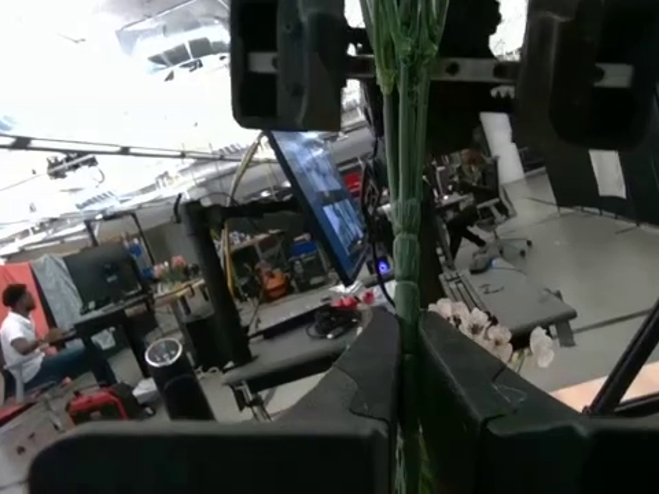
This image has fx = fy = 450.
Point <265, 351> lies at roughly 1.1 m from the camera.
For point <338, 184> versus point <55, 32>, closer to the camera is point <338, 184>.
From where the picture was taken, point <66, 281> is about 3.6 m away.
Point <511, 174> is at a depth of 5.3 m.
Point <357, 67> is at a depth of 0.2 m.
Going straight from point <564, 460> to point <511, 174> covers 5.7 m.
